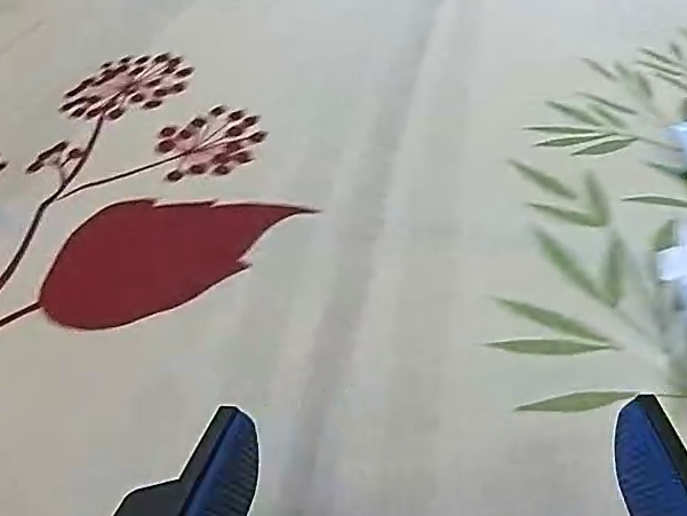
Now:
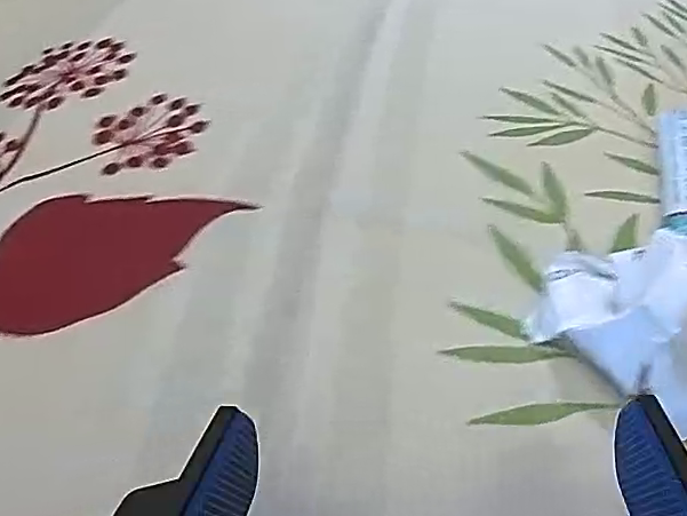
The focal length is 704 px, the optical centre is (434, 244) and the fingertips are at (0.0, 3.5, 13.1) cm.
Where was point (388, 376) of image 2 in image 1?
[436, 369]
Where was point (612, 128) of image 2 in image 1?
[650, 138]
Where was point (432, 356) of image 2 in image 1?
[481, 349]
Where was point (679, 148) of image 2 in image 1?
out of view
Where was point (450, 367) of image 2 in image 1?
[499, 359]
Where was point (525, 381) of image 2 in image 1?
[573, 371]
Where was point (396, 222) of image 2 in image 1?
[444, 226]
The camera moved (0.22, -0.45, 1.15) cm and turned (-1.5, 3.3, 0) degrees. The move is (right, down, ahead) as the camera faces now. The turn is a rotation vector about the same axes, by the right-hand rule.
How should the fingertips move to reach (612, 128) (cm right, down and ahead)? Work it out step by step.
In image 1: (650, 138)
Lens distortion: small
Without the rotation = (650, 138) rotated by (1.5, -3.3, 0) degrees = (607, 121)
Parallax in y = 121 - 128 = -7 px, too small to triangulate
Depth ≈ 22.6 cm
Right of the camera ≈ 5.9 cm
Down from the camera ≈ -3.8 cm
From the fingertips = (right, down, depth) - fingertips = (5.9, -3.8, 22.6) - (0.0, 3.5, 13.1) = (5.9, -7.3, 9.5) cm
Between the fingers? no
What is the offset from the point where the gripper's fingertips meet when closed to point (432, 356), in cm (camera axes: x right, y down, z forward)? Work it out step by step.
In image 1: (481, 349)
Lens distortion: small
Without the rotation = (481, 349) rotated by (1.5, -3.3, 0) degrees = (440, 330)
Parallax in y = 330 - 356 = -26 px
Pixels from centre = 330 - 244 = 86 px
Depth = (focal length × move down - pixels from centre × move ahead) / parallax = (704 × (-0.45) - 86 × 1.15) / (-26) = (-316.8 - 98.9) / (-26) = -415.7 / (-26) = 16.0 cm
Right of the camera = (x - centre x) × depth / focal length = (432 - 434) × 16.0 / 704 = 0.0 cm
Down from the camera = (y - centre y) × depth / focal length = (356 - 244) × 16.0 / 704 = 2.5 cm
From the fingertips = (right, down, depth) - fingertips = (0.0, 2.5, 16.0) - (0.0, 3.5, 13.1) = (0.0, -1.0, 2.9) cm
Between the fingers? no
